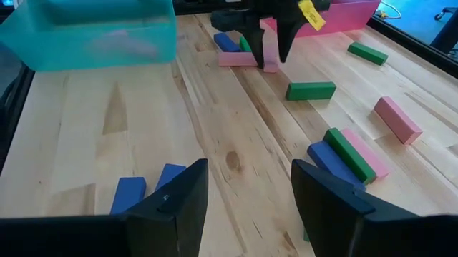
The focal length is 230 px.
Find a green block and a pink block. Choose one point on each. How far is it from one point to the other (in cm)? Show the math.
Green block: pixel (334, 138), depth ≈ 28.5 cm
Pink block: pixel (408, 131), depth ≈ 30.9 cm
Difference across the image ≈ 11.0 cm
Depth difference = 30.9 - 28.5 = 2.4 cm
Straight-line distance = √(difference across the image² + depth difference²) = √(11.0² + 2.4²) = 11.3 cm
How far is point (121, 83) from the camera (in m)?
0.37
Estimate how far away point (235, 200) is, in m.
0.25
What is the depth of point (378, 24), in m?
0.57
